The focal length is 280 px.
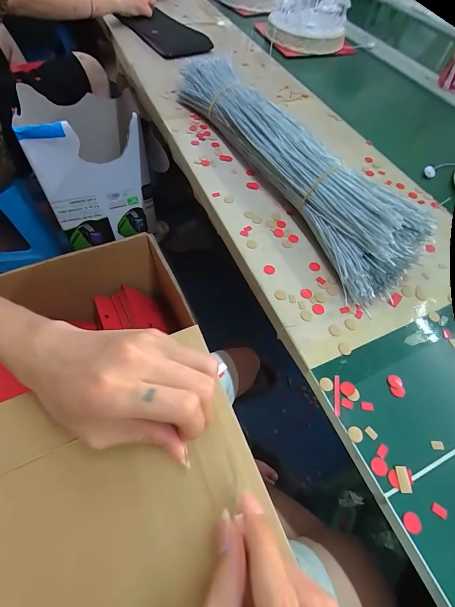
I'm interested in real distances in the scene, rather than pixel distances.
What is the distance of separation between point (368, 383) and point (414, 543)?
0.414 ft

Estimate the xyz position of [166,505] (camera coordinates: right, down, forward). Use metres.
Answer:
(-0.038, 0.127, 0.178)

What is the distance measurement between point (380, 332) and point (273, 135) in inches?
11.77

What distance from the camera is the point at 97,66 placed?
34.34 inches

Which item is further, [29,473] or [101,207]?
[101,207]

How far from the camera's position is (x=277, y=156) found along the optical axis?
40.1 cm

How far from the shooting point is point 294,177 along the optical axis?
0.38m

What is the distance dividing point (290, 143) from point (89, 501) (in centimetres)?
44.0

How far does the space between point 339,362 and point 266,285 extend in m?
0.12

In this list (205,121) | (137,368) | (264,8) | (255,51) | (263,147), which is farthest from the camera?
(264,8)

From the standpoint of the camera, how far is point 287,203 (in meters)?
0.42

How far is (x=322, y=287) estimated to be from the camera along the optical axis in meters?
0.35

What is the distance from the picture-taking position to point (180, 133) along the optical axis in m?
0.50

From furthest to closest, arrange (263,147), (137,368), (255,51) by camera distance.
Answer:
1. (255,51)
2. (263,147)
3. (137,368)

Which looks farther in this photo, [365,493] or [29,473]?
[365,493]

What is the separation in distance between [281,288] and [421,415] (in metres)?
0.19

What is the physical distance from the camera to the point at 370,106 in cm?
107.5

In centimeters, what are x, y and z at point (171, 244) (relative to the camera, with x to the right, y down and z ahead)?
(-28.1, -29.3, 142.3)

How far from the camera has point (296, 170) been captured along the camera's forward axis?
378 mm

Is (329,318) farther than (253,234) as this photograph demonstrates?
No

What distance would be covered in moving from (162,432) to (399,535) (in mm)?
218

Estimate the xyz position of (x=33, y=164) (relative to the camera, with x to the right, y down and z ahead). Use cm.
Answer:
(-44.9, -32.3, 65.8)

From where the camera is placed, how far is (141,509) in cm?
17.8
